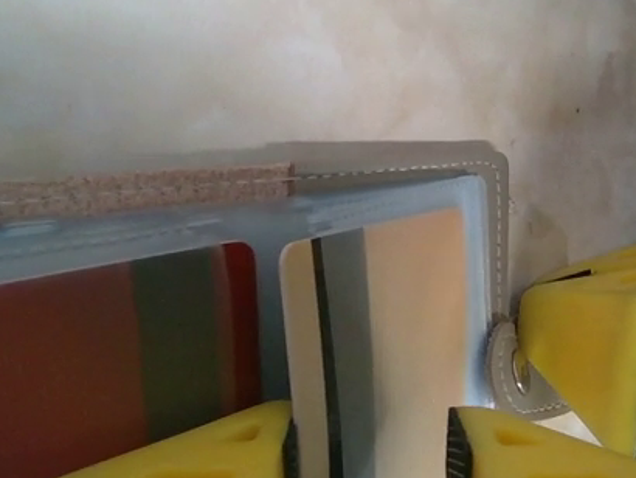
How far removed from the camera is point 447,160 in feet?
0.418

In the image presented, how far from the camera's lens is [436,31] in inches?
4.79

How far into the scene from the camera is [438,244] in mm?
122

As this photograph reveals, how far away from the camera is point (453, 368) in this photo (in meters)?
0.129

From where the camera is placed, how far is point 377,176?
0.117 m

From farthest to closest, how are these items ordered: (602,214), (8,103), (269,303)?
(602,214), (269,303), (8,103)

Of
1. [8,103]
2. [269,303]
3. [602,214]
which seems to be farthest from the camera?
[602,214]

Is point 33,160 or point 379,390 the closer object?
point 33,160

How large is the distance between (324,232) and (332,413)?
0.102 ft

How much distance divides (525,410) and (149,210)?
0.101 meters

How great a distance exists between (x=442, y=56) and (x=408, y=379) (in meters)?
0.066

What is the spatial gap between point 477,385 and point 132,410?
0.250 ft

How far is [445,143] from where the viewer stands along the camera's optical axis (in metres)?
0.127

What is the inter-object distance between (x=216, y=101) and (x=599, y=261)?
0.342 ft

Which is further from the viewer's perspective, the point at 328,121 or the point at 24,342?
the point at 328,121

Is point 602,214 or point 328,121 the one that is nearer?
point 328,121

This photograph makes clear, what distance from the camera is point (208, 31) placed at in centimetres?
9.4

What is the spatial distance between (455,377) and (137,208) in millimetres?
75

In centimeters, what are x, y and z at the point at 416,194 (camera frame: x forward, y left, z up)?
(11.7, -1.9, 0.9)

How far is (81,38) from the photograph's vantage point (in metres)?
0.084

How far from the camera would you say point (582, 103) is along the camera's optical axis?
15.4 cm

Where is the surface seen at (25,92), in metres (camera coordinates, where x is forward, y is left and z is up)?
(0.081, 0.038, 0.019)

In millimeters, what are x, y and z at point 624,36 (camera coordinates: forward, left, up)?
(163, -87, 58)
